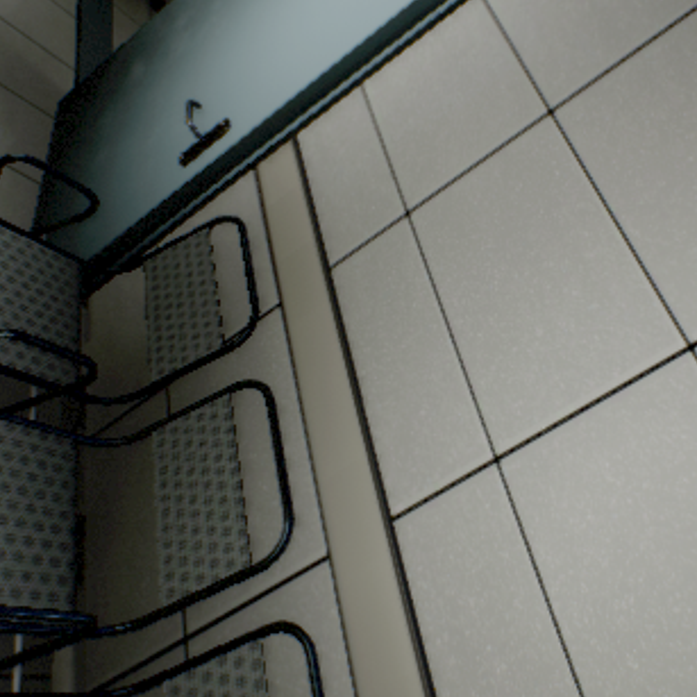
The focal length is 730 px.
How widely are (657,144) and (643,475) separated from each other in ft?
2.62

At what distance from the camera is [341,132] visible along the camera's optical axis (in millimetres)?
2423

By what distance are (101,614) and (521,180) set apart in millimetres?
1692

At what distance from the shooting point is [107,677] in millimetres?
2140

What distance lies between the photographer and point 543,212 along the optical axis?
5.76 ft

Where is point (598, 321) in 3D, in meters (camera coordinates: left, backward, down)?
(-0.56, -1.54, -0.06)

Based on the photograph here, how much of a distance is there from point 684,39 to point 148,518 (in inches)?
77.9

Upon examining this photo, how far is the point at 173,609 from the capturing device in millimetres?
1845

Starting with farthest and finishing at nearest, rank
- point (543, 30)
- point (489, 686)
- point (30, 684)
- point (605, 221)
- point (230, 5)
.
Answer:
1. point (230, 5)
2. point (30, 684)
3. point (543, 30)
4. point (605, 221)
5. point (489, 686)

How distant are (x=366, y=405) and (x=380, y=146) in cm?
86

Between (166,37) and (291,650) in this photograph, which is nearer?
(291,650)

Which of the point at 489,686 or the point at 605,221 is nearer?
the point at 489,686

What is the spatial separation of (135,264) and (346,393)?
1.03m

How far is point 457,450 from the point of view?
65.5 inches

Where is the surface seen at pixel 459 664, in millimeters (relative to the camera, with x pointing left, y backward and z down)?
(-235, -1470, 639)

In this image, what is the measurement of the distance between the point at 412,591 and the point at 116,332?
1.64 meters

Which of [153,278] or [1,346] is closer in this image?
[1,346]

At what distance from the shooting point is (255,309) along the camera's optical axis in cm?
219

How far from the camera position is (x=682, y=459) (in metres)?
1.31

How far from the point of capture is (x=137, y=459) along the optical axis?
2436 millimetres

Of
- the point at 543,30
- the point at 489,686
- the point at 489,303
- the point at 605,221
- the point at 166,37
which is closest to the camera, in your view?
the point at 489,686

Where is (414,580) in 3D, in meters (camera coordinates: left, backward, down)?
(-0.16, -1.61, 0.51)

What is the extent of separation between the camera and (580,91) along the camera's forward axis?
71.8 inches
